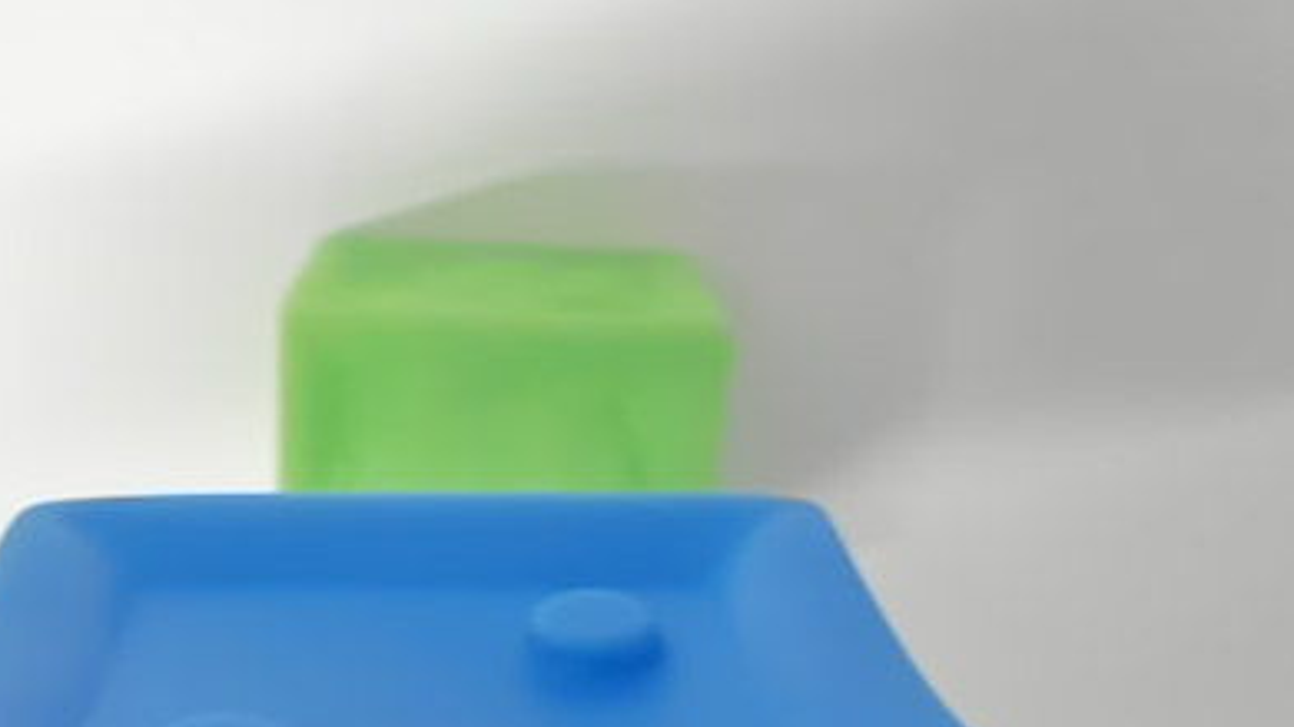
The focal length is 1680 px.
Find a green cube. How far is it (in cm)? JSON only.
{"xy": [452, 363], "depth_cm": 19.7}
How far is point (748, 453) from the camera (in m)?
0.253
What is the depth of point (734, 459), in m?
0.254
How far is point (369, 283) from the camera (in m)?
0.219
